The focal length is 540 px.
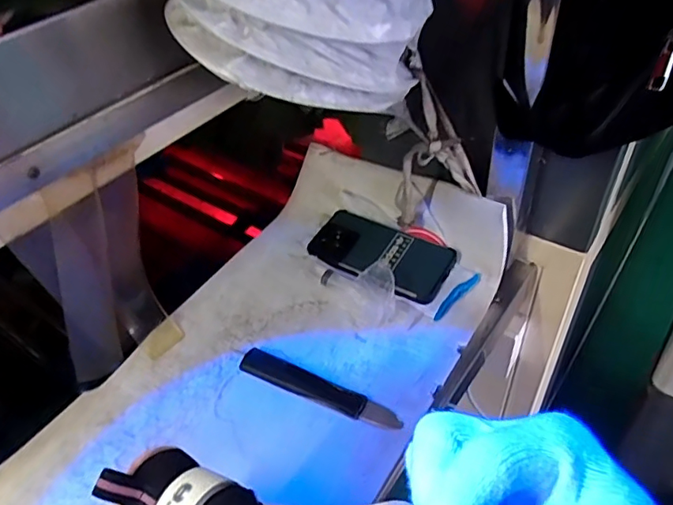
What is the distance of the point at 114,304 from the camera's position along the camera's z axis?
1.786ft

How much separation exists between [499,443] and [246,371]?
351mm

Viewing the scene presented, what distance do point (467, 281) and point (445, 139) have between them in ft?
0.531

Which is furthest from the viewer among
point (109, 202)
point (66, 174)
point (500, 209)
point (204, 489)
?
point (500, 209)

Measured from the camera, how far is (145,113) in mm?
478

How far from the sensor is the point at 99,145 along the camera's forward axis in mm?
454

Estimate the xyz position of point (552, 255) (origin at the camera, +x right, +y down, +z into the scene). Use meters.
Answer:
(0.247, 0.003, 0.612)

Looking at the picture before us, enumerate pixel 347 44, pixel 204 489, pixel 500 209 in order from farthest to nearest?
pixel 500 209 > pixel 347 44 > pixel 204 489

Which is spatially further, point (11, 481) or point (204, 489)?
point (11, 481)

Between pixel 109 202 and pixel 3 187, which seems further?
pixel 109 202

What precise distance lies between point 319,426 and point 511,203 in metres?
0.296

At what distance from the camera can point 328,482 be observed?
461 mm

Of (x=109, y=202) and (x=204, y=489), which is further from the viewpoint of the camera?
(x=109, y=202)

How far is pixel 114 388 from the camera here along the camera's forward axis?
535 millimetres

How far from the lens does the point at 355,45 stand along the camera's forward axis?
389 millimetres

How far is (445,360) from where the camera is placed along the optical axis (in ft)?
1.757

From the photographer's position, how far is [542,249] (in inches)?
24.31

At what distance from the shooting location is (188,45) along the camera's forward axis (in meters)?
0.410

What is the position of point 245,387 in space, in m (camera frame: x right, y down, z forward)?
(-0.090, 0.134, 0.530)

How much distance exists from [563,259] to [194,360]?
0.426 m

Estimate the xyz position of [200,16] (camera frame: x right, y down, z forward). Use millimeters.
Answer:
(-98, -169, 383)

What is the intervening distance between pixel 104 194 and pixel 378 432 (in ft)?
1.072

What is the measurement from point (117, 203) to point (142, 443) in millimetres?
223
